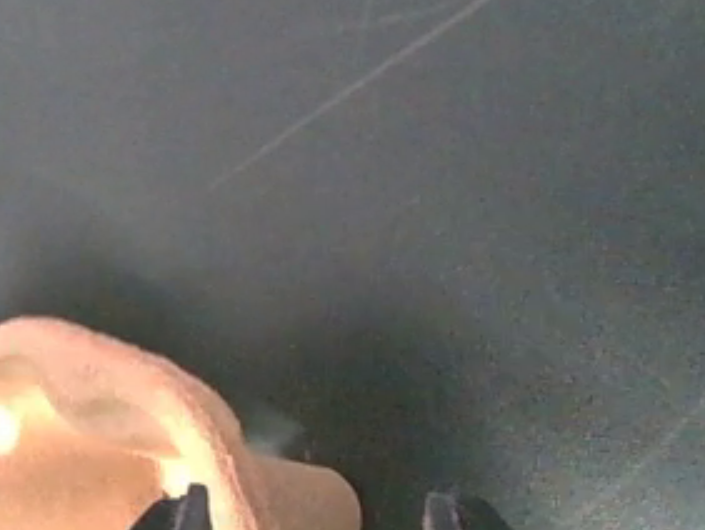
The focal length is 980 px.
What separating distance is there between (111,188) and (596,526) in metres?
0.144

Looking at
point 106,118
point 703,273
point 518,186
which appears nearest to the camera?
point 703,273

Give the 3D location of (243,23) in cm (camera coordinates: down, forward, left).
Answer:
(-5.3, 21.0, 2.4)

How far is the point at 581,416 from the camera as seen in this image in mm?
156

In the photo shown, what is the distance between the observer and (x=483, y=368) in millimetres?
168

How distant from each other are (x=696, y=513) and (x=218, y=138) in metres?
0.124

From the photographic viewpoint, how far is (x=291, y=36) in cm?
20.0

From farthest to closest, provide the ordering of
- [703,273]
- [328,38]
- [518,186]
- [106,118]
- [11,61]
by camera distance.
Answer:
[11,61] > [106,118] > [328,38] > [518,186] > [703,273]

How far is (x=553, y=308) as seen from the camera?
0.160m

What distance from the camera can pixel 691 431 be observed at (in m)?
0.145

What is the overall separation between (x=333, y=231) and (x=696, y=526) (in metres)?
0.083

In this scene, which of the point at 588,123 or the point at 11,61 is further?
the point at 11,61

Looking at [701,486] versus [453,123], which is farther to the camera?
[453,123]

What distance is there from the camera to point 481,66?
0.169 meters

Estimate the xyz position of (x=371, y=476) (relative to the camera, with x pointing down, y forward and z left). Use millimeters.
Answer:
(39, 185, -3)

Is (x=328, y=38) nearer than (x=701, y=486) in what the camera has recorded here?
No

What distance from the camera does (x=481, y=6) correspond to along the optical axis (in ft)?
0.555

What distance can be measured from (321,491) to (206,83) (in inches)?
3.70

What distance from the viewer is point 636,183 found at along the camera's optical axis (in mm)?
150

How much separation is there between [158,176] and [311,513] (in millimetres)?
92

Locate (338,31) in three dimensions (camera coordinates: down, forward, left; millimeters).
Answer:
(-46, 192, 3)

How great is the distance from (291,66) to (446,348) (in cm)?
6.8

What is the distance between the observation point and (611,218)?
0.153 metres
